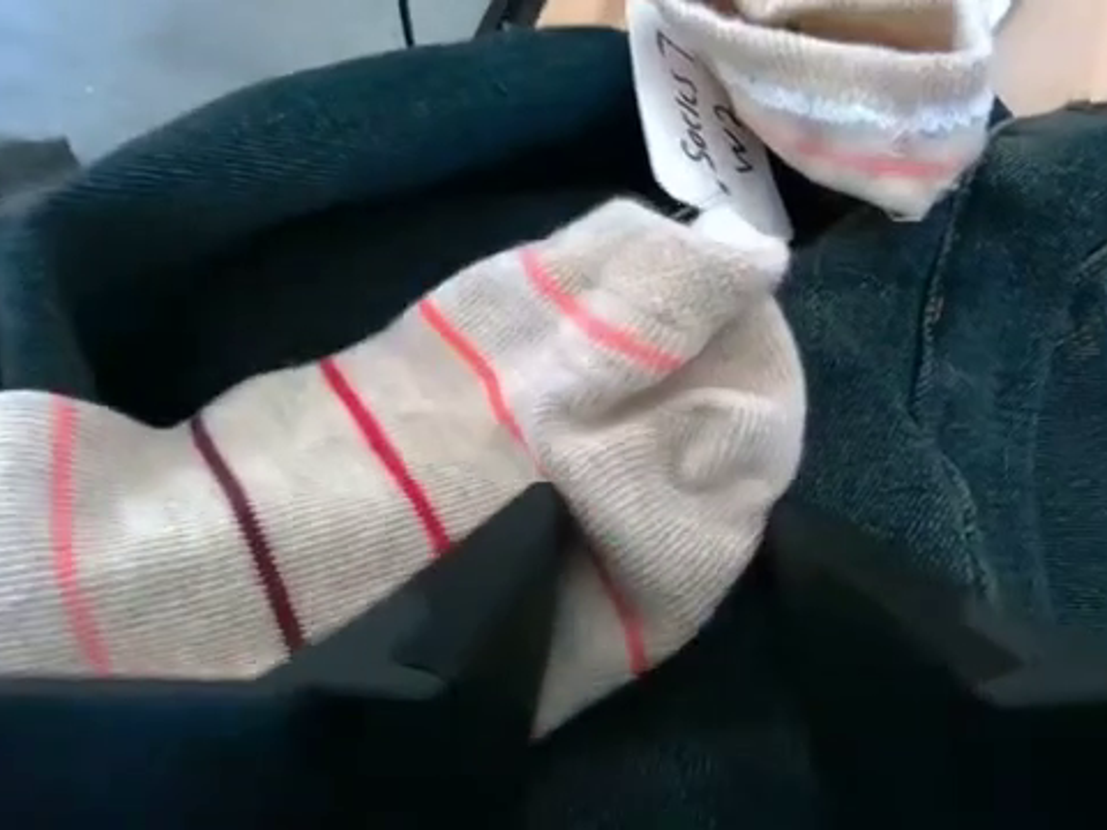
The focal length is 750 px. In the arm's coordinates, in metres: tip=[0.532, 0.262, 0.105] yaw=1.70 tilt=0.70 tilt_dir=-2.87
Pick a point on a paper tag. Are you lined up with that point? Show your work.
Paper tag: pixel (695, 116)
Where the gripper would land if it went straight down: (660, 544)
Offset right in the image ≈ 0.008 m
Offset up in the image ≈ 0.075 m
Image right, in the arm's axes = (cos(yaw), sin(yaw)) = (cos(1.70), sin(1.70)) = (-0.129, 0.992)
Image up, in the arm's axes = (-sin(yaw), cos(yaw)) = (-0.992, -0.129)
Move = offset right × image right + offset up × image up = 0.008 × (-0.129, 0.992) + 0.075 × (-0.992, -0.129) = (-0.075, -0.002) m
New position = tip + move = (0.532, 0.262) + (-0.075, -0.002) = (0.457, 0.260) m
Length of the move = √((-0.075)² + (-0.002)²) = 0.075 m
Lined up (within 0.02 m)? 0.075 ≥ 0.02, so no
